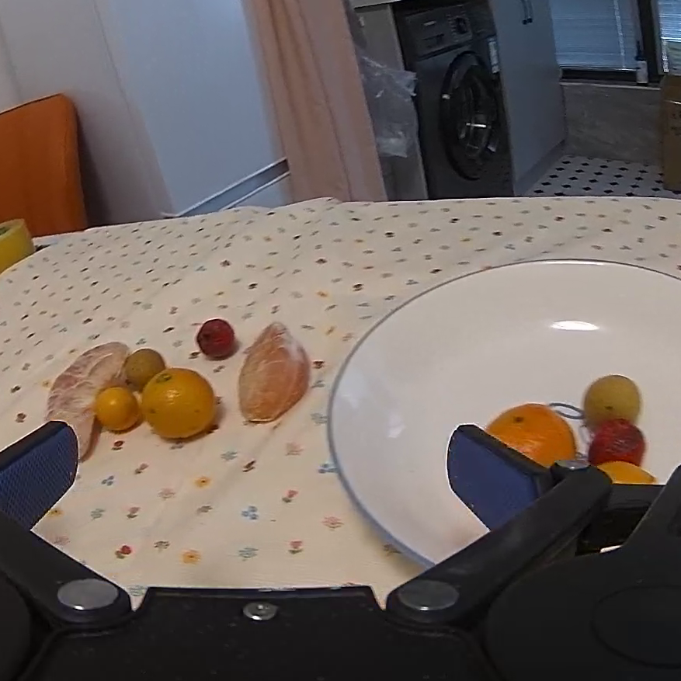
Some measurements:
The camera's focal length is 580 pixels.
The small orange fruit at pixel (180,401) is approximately 3.8 centimeters in width.
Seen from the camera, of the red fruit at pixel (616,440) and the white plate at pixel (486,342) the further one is the white plate.
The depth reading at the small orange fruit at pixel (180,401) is 29.1 centimeters.
